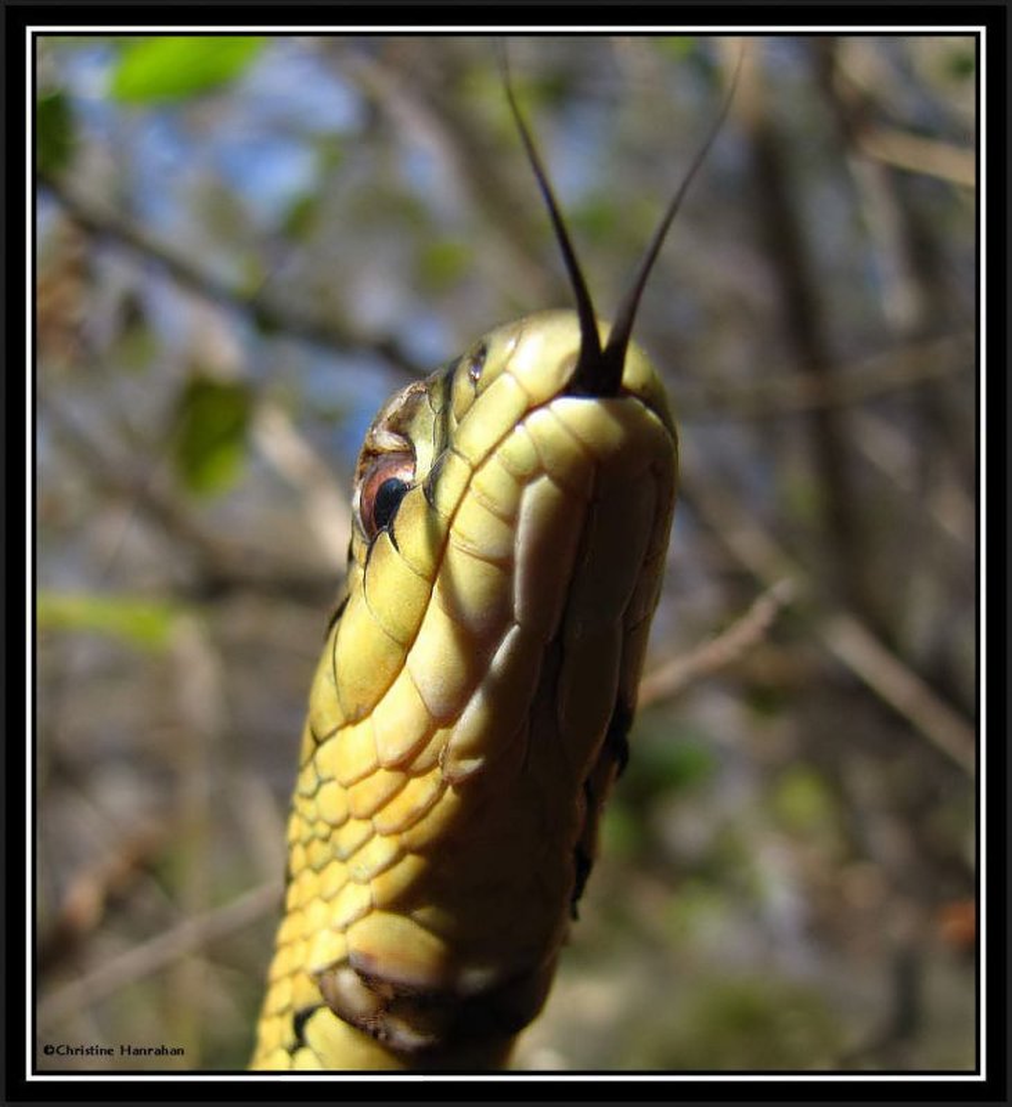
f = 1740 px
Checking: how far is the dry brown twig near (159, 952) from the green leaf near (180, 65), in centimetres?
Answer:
11.6
